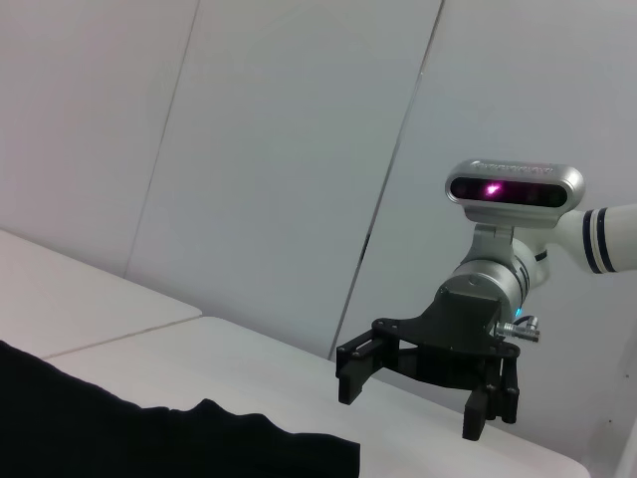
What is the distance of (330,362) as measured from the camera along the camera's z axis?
873 millimetres

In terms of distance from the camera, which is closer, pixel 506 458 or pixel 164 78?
pixel 506 458

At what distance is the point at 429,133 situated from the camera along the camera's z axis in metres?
0.853

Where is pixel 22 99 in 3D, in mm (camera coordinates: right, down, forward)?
(-492, -243, 1042)

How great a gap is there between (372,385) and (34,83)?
2.463ft

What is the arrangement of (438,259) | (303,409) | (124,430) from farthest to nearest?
(438,259)
(303,409)
(124,430)

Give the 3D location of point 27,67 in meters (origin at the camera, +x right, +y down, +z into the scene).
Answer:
(-0.482, -0.296, 1.038)

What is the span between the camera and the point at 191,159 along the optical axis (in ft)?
3.149

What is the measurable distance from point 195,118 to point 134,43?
162mm

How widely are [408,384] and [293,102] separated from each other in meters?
0.448

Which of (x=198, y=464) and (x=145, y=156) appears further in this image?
(x=145, y=156)

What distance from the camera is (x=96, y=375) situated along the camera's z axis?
597 millimetres

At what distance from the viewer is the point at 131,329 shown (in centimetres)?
76.1

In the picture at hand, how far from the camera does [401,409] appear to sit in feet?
2.514

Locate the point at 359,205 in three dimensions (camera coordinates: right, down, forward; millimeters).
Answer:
(70, -53, 886)

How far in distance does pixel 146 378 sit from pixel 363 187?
41.7 cm

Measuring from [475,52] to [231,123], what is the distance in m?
0.370

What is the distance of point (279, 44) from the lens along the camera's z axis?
912 millimetres

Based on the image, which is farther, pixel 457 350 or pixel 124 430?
pixel 124 430

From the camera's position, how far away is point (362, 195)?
88.4 cm

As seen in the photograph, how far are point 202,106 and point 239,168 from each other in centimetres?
11.6

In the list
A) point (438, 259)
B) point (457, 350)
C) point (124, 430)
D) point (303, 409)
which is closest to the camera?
point (457, 350)

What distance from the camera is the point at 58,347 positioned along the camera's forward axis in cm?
64.1
